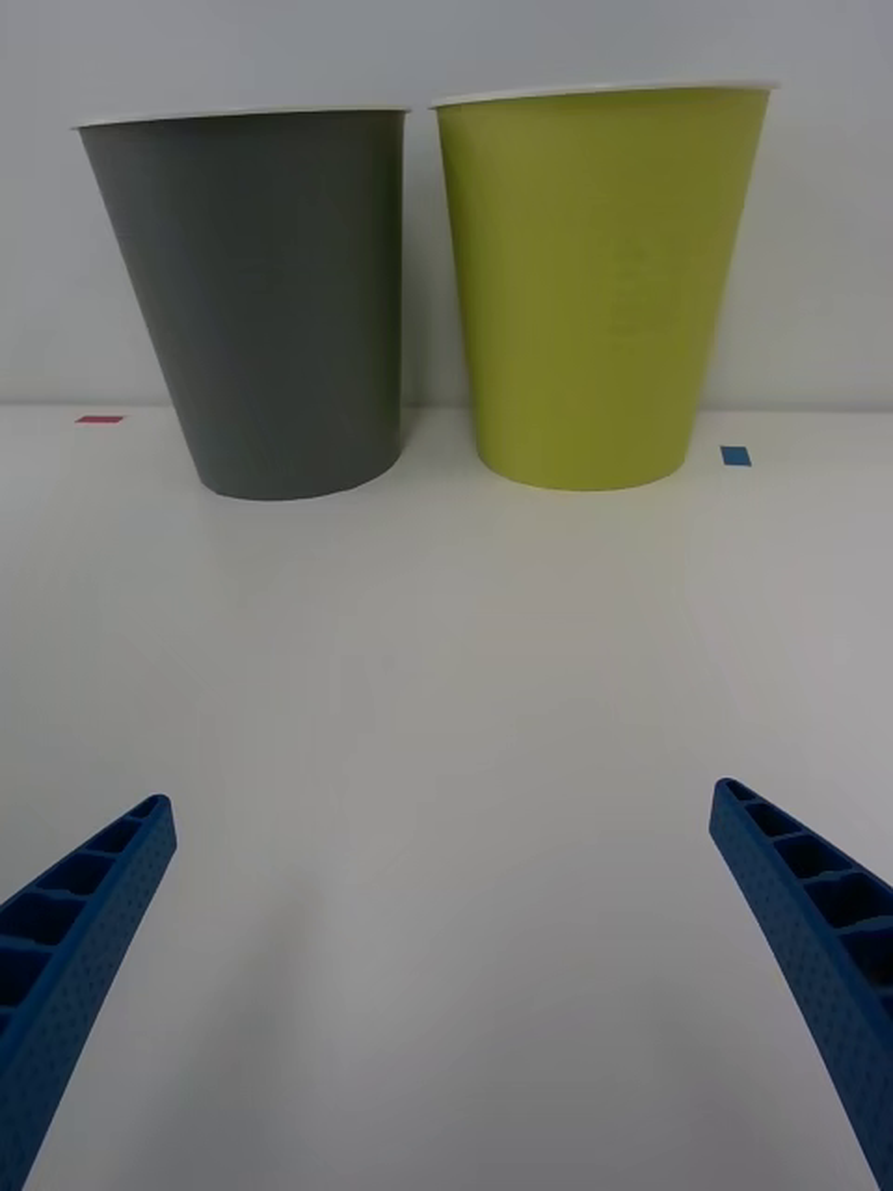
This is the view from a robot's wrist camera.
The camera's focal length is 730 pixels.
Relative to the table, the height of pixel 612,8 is 28 cm.
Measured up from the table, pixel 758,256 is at 12 cm.
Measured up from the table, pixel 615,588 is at 0 cm.
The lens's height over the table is 21 cm.
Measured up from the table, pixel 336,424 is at 5 cm.
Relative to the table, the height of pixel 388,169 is 20 cm.
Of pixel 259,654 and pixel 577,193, pixel 577,193 is higher.
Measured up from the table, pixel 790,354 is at 5 cm.
